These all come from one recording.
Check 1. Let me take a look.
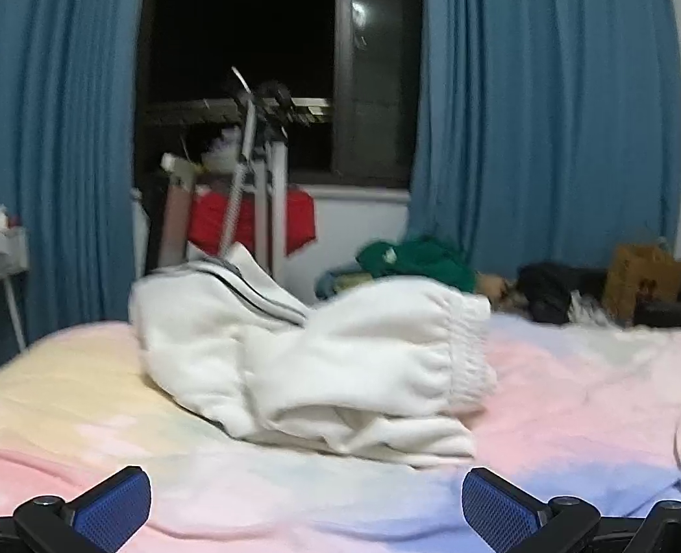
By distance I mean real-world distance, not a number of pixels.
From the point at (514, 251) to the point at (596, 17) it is 1.19m.
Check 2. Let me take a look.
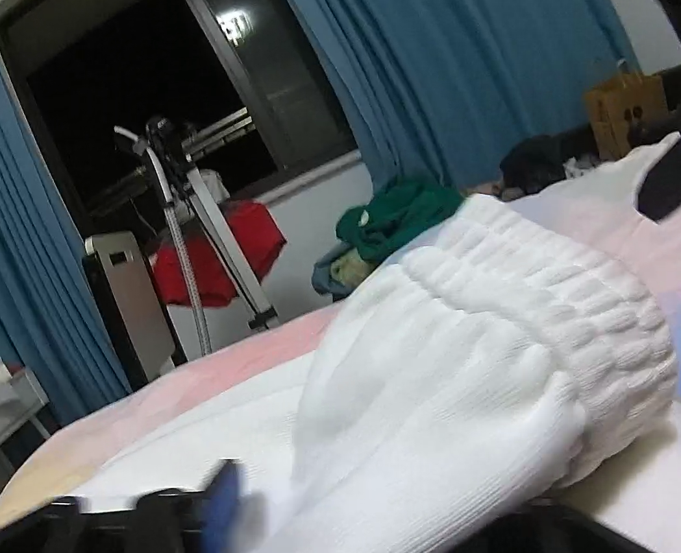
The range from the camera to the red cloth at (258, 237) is 1.39m.
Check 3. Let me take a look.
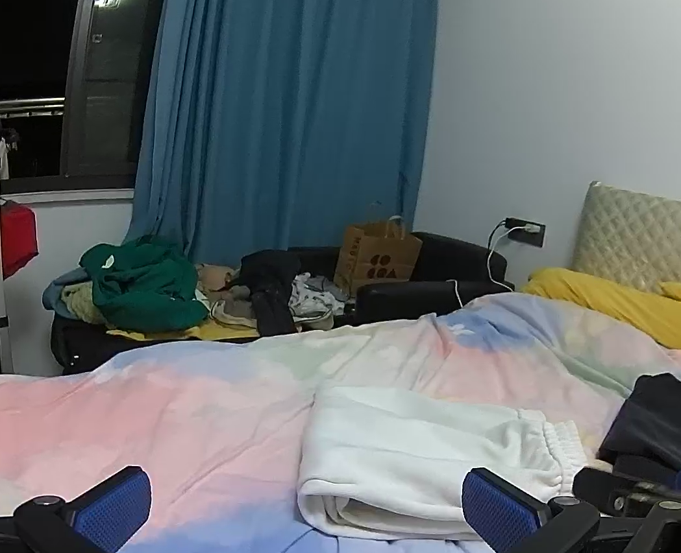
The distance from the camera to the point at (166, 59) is 1.64m.
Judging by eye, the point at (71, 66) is 1.66m from the camera.
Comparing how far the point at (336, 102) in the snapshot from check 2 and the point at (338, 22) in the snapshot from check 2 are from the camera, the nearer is the point at (338, 22) in the snapshot from check 2.
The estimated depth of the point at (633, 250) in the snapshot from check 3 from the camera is 1.37m.
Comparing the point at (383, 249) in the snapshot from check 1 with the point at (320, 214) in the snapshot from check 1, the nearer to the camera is the point at (383, 249) in the snapshot from check 1.
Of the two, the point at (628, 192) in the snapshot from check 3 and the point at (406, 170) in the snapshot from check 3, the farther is the point at (406, 170) in the snapshot from check 3.
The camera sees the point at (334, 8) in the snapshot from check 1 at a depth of 1.92m.
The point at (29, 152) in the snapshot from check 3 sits 1.76m from the camera.
